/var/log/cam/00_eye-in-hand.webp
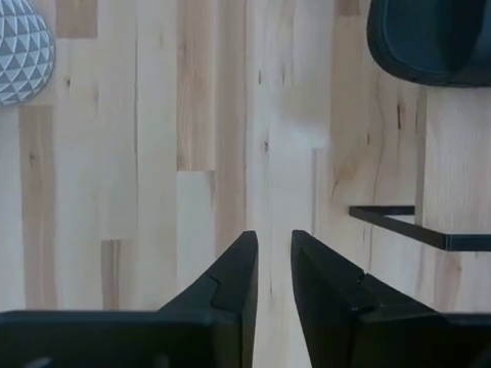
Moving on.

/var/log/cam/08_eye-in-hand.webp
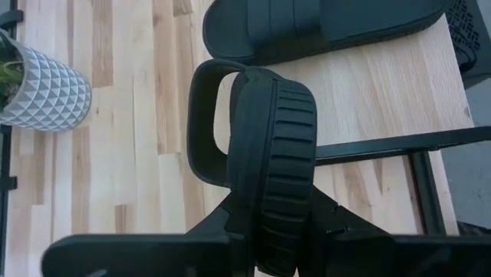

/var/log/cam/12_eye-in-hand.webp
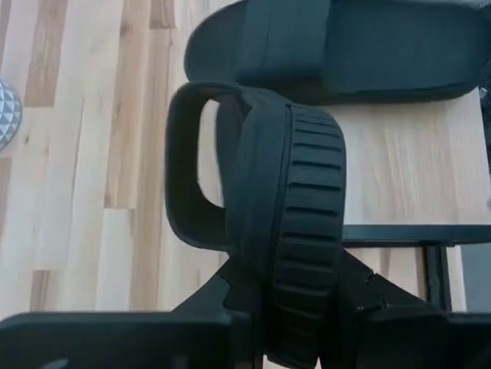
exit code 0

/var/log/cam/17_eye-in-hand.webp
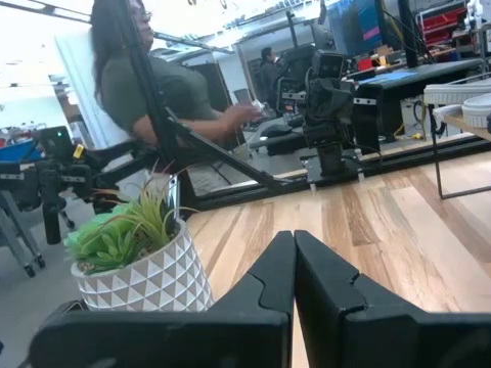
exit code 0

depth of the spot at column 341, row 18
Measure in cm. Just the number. 118
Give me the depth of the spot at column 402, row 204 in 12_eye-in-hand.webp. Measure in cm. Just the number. 26
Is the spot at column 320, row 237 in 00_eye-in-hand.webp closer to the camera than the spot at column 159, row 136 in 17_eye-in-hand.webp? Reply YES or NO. YES
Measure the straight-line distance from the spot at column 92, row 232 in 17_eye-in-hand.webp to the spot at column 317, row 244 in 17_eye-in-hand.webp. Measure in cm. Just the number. 32
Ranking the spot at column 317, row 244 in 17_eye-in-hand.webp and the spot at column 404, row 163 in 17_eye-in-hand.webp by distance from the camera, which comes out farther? spot at column 404, row 163 in 17_eye-in-hand.webp
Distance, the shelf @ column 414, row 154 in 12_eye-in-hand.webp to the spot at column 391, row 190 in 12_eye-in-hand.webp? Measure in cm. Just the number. 4
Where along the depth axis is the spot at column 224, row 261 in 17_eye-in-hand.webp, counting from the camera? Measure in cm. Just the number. 55
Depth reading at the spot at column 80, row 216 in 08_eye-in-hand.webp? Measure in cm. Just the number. 45
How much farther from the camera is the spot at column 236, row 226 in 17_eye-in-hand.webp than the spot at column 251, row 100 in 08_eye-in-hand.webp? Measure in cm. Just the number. 58
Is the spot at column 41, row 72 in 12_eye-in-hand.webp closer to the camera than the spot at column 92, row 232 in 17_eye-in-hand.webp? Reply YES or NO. NO
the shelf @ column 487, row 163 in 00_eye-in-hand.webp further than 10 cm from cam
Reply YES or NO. YES
